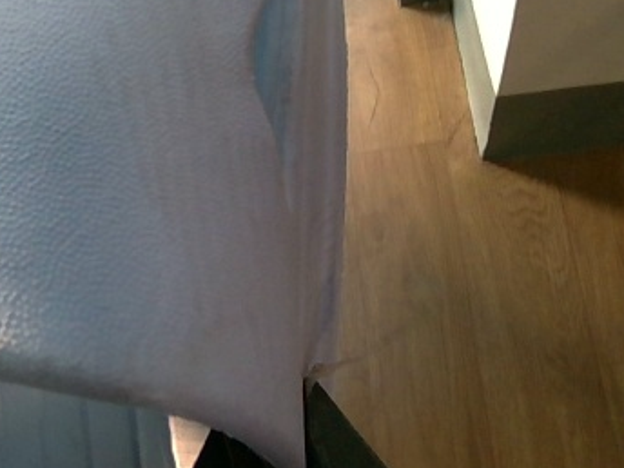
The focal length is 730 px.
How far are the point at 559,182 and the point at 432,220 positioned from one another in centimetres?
13.4

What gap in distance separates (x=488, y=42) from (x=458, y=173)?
5.92 inches

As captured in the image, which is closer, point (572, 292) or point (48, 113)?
point (48, 113)

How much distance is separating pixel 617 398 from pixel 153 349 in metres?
0.693

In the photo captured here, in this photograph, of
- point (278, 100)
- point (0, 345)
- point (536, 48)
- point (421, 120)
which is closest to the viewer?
point (0, 345)

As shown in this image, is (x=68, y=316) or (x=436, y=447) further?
(x=436, y=447)

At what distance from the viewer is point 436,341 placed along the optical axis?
71.6 cm

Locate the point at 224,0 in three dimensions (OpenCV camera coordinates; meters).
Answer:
(-0.009, -0.025, 0.077)

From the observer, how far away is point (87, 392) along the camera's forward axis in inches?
2.39

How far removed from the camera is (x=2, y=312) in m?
0.057

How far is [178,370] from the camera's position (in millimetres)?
64

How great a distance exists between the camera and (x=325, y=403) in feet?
0.286

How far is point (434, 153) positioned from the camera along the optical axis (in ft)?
2.680

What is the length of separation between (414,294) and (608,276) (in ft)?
0.592

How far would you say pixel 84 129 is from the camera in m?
0.064

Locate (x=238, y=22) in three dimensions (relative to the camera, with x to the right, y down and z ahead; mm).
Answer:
(-8, -23, 78)

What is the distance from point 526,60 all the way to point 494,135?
110 millimetres

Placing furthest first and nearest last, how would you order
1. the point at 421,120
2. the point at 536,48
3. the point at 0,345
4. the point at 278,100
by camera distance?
the point at 421,120
the point at 536,48
the point at 278,100
the point at 0,345

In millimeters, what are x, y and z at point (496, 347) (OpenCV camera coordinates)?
(170, 107, 709)

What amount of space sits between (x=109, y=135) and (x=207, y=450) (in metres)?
0.036

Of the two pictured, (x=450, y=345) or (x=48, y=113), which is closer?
(x=48, y=113)

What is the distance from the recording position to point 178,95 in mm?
70

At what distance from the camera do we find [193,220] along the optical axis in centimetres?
6.9
